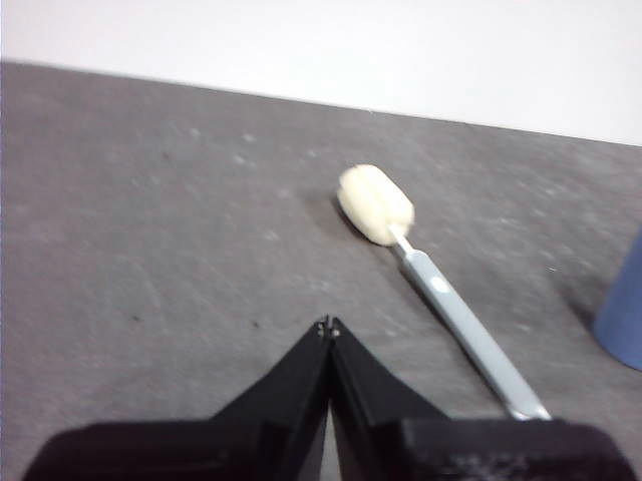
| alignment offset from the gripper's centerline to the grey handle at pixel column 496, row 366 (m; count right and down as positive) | [+0.110, +0.110] |
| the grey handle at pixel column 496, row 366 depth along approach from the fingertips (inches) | 5.4 |
